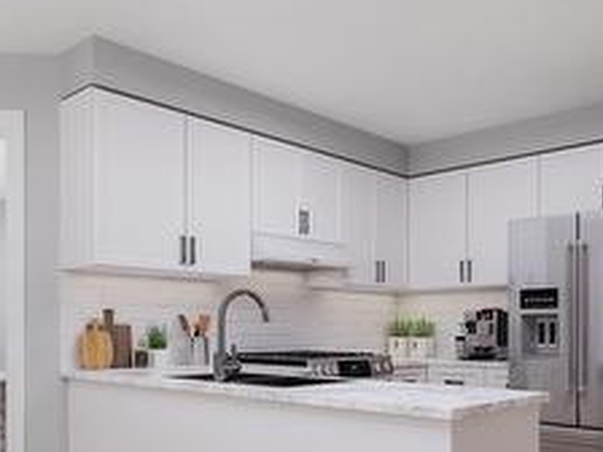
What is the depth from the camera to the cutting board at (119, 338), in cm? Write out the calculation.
Edge pixels: (114, 309), (126, 368)
Real size across the view ≈ 32.2 cm
Apparent size = √((126 - 114)² + (368 - 309)²) = 60 px
Focal length ≈ 660 px
Distance from the camera = focal length × real size / apparent size = 660 × 32.2 / 60 = 354.2 cm
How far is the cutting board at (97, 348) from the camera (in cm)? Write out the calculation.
Edge pixels: (95, 320), (95, 371)
Real size across the view ≈ 25.8 cm
Apparent size = 371 - 320 = 51 px
Distance from the camera = focal length × real size / apparent size = 660 × 25.8 / 51 = 333.9 cm
